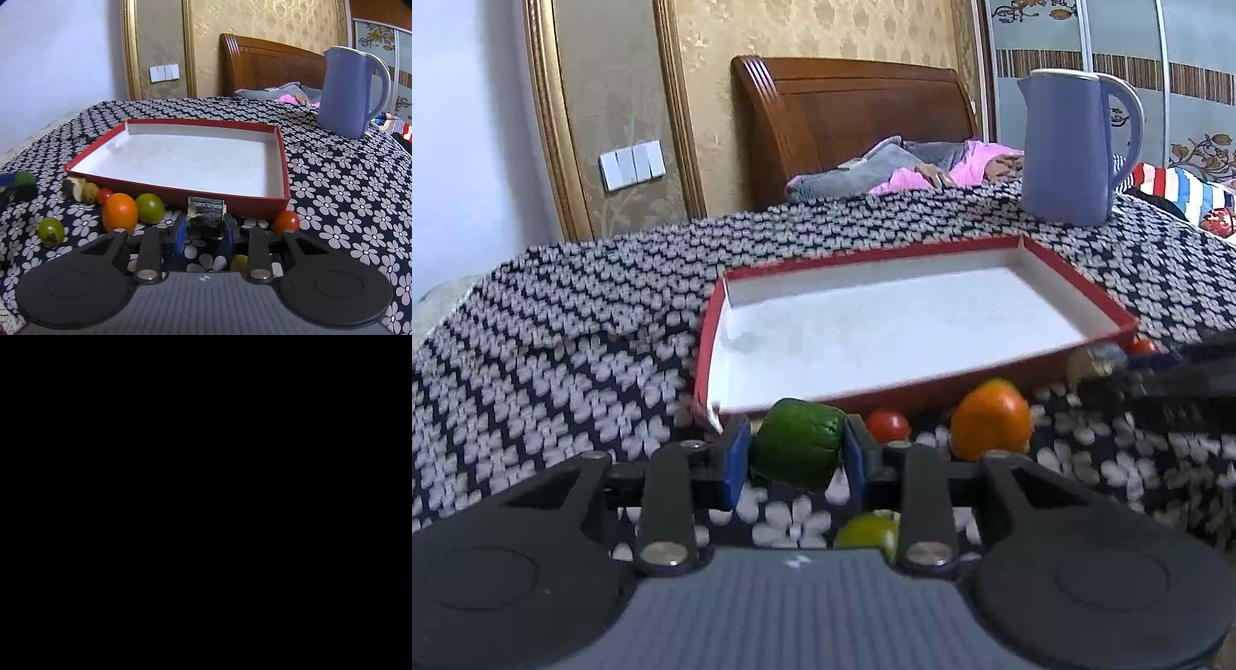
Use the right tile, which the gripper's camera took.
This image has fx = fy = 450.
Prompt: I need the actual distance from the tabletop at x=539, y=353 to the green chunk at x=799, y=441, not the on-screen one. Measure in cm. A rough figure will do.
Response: 36

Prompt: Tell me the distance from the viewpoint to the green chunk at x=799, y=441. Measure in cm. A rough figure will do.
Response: 13

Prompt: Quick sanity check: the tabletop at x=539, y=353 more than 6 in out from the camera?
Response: Yep

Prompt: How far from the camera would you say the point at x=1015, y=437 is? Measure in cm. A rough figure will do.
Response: 21

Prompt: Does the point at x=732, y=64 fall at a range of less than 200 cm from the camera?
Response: Yep

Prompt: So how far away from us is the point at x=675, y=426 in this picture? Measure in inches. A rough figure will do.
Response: 11

